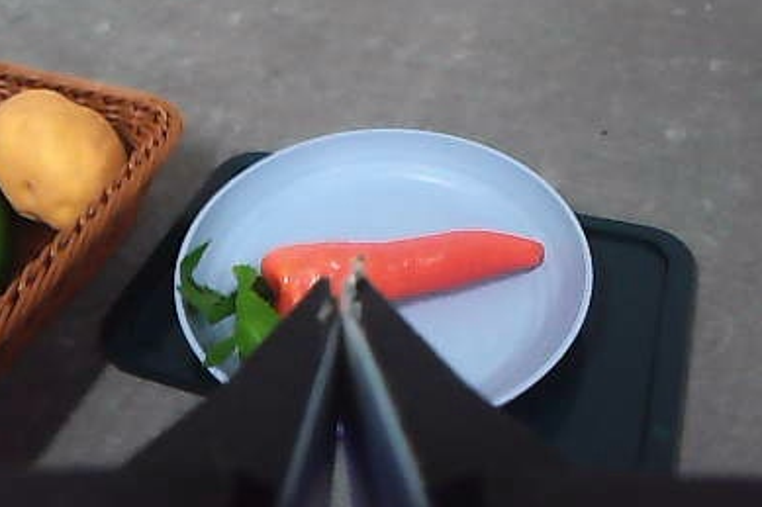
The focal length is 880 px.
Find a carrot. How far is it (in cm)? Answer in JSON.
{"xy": [424, 265], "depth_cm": 41.1}
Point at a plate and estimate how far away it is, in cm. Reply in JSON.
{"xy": [357, 183], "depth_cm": 48.4}
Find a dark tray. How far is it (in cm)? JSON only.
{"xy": [606, 406], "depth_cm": 38.0}
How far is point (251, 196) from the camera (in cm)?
46.7
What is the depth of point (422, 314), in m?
0.421
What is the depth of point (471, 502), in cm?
6.1
